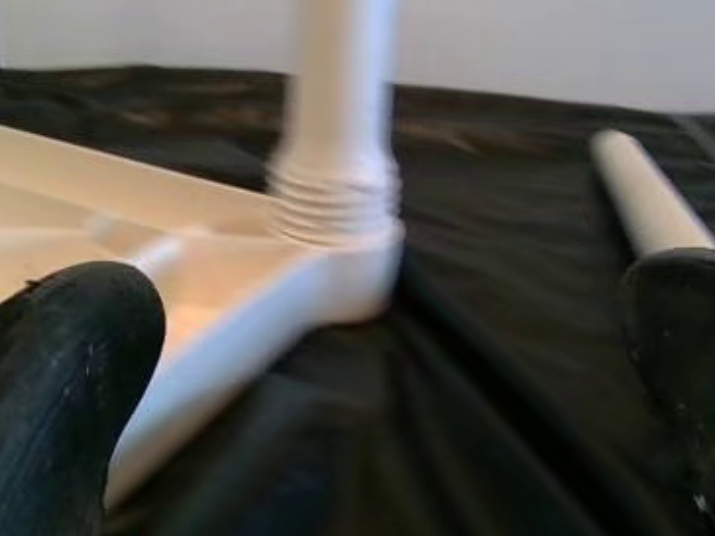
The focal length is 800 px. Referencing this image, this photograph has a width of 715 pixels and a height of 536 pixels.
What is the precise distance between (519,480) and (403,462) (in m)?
0.03

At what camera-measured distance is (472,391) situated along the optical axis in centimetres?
26.6

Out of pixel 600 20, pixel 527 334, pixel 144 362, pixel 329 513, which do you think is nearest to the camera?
pixel 144 362

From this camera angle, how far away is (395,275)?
33.7cm

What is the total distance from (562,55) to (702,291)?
0.64m

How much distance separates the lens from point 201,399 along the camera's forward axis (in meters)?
0.24

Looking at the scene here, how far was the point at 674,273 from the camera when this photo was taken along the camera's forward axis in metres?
0.09

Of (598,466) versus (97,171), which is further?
(97,171)

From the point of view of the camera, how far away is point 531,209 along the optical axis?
435 millimetres

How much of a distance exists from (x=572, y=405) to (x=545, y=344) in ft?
0.13

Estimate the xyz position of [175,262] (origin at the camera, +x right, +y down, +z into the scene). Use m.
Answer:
(-0.070, -0.002, 0.304)

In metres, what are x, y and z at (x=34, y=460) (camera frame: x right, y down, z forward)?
(-0.027, 0.016, 0.065)

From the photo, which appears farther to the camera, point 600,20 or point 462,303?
point 600,20

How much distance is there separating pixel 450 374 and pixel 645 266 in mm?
179

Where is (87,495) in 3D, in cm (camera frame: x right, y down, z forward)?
(-2.6, 2.2, 7.6)

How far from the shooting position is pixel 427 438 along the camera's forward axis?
0.24 metres

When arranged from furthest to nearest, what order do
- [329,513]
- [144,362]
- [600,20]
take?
[600,20] > [329,513] > [144,362]

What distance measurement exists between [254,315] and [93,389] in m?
0.20

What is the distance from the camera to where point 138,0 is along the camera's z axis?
26.18 inches

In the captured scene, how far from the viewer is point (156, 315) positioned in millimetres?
98

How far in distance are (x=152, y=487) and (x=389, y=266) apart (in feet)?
0.47

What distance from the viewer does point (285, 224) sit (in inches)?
12.03
